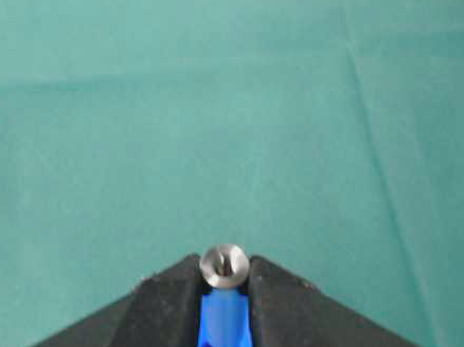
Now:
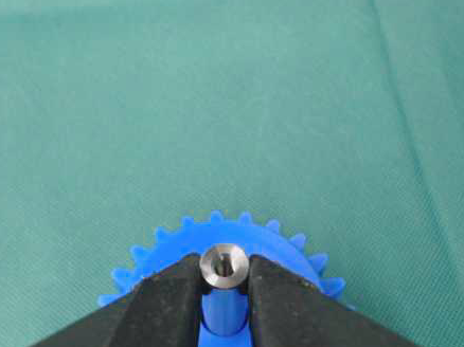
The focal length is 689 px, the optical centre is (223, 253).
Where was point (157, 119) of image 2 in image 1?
[161, 179]
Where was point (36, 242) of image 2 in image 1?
[53, 290]
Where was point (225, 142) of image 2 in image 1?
[222, 200]
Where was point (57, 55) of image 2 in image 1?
[72, 121]
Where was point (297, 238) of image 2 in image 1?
hidden
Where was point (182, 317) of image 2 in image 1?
on the gripper
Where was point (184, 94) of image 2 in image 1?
[186, 157]
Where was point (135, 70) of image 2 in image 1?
[141, 135]
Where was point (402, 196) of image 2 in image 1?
[380, 249]
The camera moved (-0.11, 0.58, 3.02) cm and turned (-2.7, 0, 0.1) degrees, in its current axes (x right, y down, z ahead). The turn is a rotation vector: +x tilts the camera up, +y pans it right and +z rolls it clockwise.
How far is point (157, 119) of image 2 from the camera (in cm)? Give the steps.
Match in image 1: (161, 179)
Lens distortion: small
Without the rotation = (161, 179) rotated by (2.7, 0, -0.1) degrees = (160, 146)
Parallax in y = 146 - 119 = 27 px
Pixels from centre = 146 - 253 = -107 px
Depth = (focal length * move down - pixels from centre * move ahead) / parallax = (689 * 0.58 - (-107) * 3.02) / 27 = (399.62 - (-323.14)) / 27 = 722.76 / 27 = 26.8 cm
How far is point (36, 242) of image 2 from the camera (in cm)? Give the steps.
Match in image 1: (53, 290)
Lens distortion: small
Without the rotation = (53, 290) rotated by (2.7, 0, -0.1) degrees = (53, 258)
Parallax in x = 53 - 36 = 17 px
Pixels from centre = 53 - 223 = -170 px
Depth = (focal length * move right - pixels from centre * move ahead) / parallax = (689 * (-0.11) - (-170) * 3.02) / 17 = (-75.79 - (-513.4)) / 17 = 437.61 / 17 = 25.7 cm
